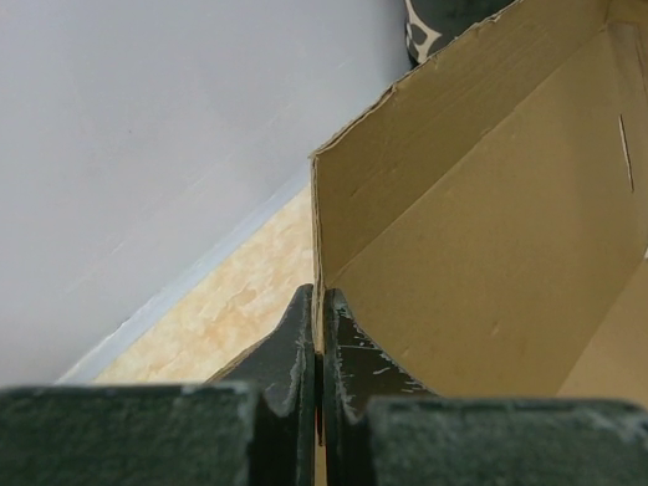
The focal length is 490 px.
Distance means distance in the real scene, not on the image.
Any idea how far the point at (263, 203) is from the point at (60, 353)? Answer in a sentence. The vector from the point at (263, 203) to the point at (60, 353) has a length of 0.308 m.
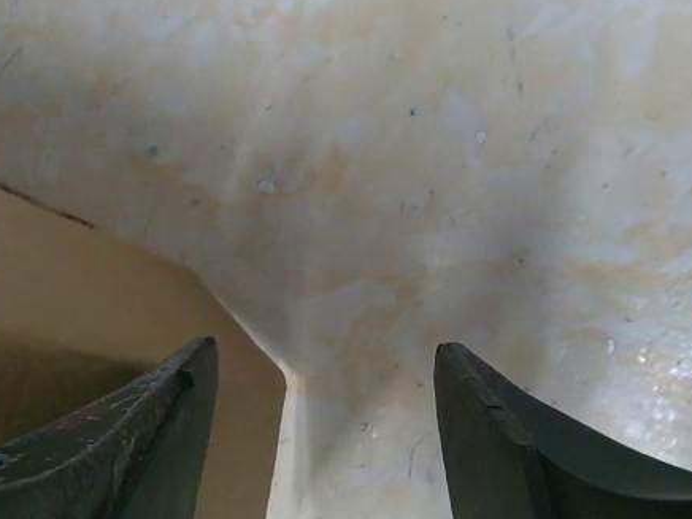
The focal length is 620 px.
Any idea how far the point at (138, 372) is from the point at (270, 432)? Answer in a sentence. The vector from the point at (138, 372) to the point at (270, 432) has a length of 0.083 m.
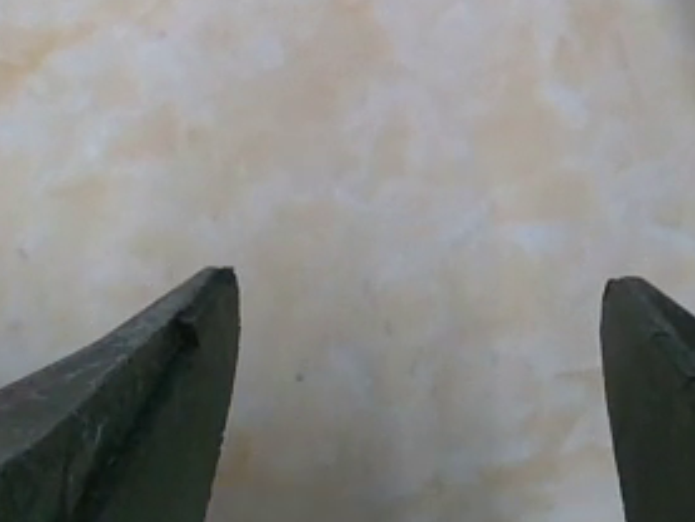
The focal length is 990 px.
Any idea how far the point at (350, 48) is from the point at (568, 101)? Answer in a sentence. The vector from the point at (350, 48) to the point at (568, 101) has a length of 0.095 m.
